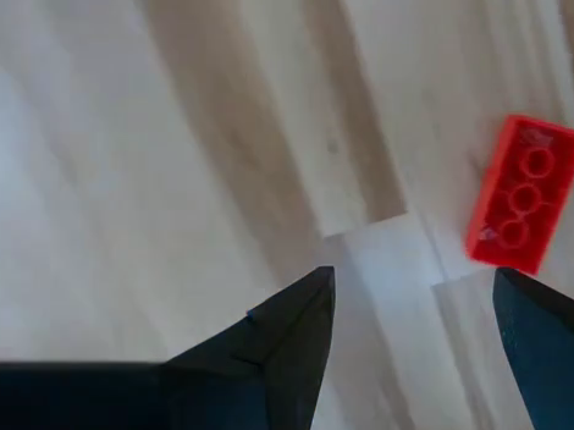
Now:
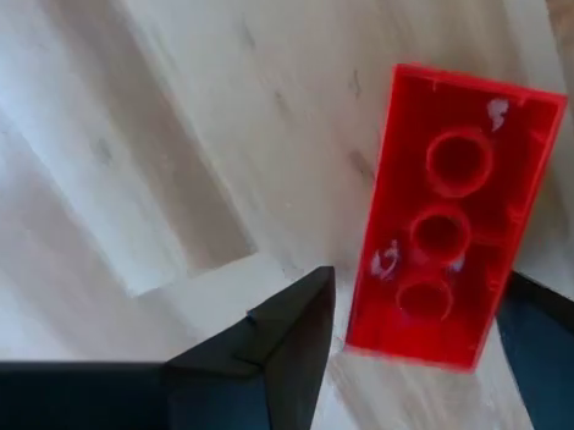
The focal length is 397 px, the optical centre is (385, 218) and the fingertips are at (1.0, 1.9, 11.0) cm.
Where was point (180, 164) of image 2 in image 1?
[374, 158]
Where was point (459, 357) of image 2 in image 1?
[529, 266]
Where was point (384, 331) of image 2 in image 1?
[490, 251]
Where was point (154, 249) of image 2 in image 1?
[345, 208]
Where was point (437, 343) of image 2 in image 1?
[518, 258]
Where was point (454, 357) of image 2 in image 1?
[526, 266]
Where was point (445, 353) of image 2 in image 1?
[522, 264]
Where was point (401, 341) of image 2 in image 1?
[499, 256]
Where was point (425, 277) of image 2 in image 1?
[515, 220]
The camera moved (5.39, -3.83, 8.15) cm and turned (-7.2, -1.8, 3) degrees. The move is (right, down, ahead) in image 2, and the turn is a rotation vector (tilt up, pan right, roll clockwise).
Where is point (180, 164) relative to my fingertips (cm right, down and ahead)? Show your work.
Match in image 1: (374, 158)
Lens distortion: small
With the camera's turn undone = (374, 158) rotated by (7.2, 1.8, -3) degrees = (382, 106)
Disparity in x = 382 - 180 = 202 px
Pixels from centre = 382 - 385 = -3 px
Depth = (focal length · move right - pixels from centre · move ahead) / disparity = (397 · 5.39 - (-3) · 8.15) / 202 = (2139.83 - (-24.45)) / 202 = 2164.28 / 202 = 10.7 cm
Right of the camera = (x - centre x) · depth / focal length = (180 - 385) · 10.7 / 397 = -5.5 cm
Down from the camera = (y - centre y) · depth / focal length = (164 - 218) · 10.7 / 397 = -1.5 cm
From the fingertips = (right, down, depth) - fingertips = (-5.5, -1.5, 10.7) - (1.0, 1.9, 11.0) = (-6.5, -3.4, -0.3) cm
Would the fingertips close on that exact spot? no
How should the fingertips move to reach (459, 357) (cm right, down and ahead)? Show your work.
Match in image 1: (529, 266)
Lens distortion: small
With the camera's turn undone = (529, 266) rotated by (7.2, 1.8, -3) degrees = (543, 208)
Disparity in y = 208 - 357 = -149 px
Pixels from centre = 208 - 218 = -10 px
Depth = (focal length · move down - pixels from centre · move ahead) / disparity = (397 · (-3.83) - (-10) · 8.15) / (-149) = (-1520.51 - (-81.5)) / (-149) = -1439.01 / (-149) = 9.7 cm
Right of the camera = (x - centre x) · depth / focal length = (459 - 385) · 9.7 / 397 = 1.8 cm
Down from the camera = (y - centre y) · depth / focal length = (357 - 218) · 9.7 / 397 = 3.4 cm
From the fingertips = (right, down, depth) - fingertips = (1.8, 3.4, 9.7) - (1.0, 1.9, 11.0) = (0.8, 1.5, -1.3) cm
Would the fingertips close on that exact spot? yes
